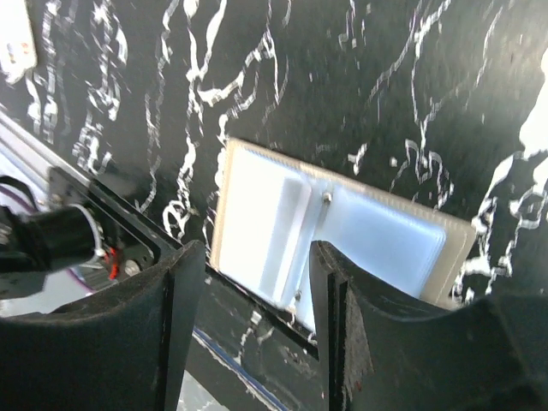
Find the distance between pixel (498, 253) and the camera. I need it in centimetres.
16.0 cm

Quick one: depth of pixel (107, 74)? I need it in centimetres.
30.0 cm

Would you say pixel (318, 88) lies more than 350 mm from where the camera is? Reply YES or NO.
NO

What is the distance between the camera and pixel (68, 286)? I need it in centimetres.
44.6 cm

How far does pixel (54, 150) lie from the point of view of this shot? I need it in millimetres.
387 mm

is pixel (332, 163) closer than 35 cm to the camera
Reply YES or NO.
YES

